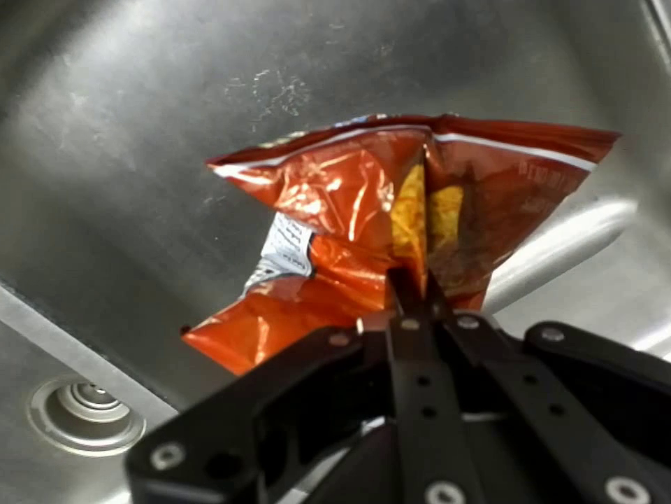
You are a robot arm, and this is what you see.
Taking the red chip packet located at [368, 218] as the reference, how far behind it is point [179, 129] in depth in cm? No need to be exact.

Approximately 22 centimetres.

Checking: how far is the red chip packet located at [368, 218] from point [601, 217] in cm? No need to be exact.

Approximately 32 centimetres.

distance from camera to point [563, 225] in cm? No need to be exact.

Approximately 42 centimetres.

How far away does point [538, 153] sit from the point where this was shot in cm? No need to be exact.

Approximately 15 centimetres.

